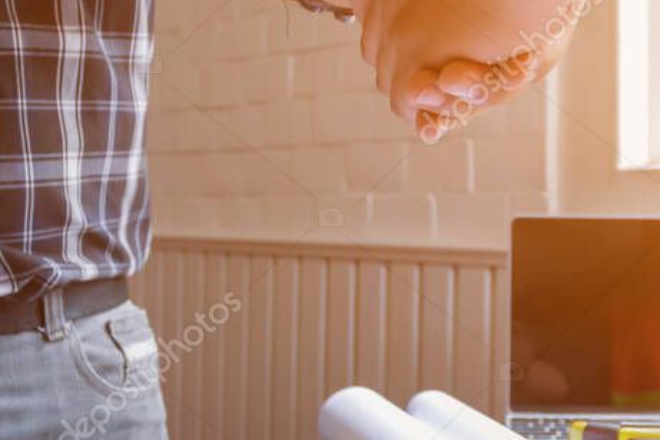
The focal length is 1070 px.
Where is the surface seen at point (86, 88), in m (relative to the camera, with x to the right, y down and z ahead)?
(-0.23, -0.13, 1.05)

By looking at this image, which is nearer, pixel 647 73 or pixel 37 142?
pixel 37 142

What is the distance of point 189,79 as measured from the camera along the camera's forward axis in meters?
2.71

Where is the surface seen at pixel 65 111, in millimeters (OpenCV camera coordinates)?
(-248, -104, 1035)

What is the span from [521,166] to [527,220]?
57cm

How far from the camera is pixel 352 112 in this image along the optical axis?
7.35 ft

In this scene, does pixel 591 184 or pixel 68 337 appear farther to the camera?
pixel 591 184

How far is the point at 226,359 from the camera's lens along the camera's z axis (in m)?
2.52

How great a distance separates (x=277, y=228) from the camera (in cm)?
245

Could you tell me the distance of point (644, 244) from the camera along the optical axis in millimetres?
1309

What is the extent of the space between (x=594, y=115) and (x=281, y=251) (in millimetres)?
835

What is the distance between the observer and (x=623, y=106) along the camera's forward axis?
1.78 meters

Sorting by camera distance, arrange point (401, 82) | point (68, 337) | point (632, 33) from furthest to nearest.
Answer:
point (632, 33)
point (68, 337)
point (401, 82)

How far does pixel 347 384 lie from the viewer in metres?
2.19

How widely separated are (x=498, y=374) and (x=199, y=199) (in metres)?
1.08

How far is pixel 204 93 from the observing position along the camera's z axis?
267 centimetres

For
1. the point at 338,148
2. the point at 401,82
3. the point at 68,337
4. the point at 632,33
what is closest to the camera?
the point at 401,82

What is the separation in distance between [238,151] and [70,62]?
154cm

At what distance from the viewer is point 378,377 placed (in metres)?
2.12

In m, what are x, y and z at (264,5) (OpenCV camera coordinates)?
(-0.15, -0.50, 2.47)

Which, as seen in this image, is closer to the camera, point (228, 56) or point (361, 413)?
point (361, 413)

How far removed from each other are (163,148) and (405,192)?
92cm

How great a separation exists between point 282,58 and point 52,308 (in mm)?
1482
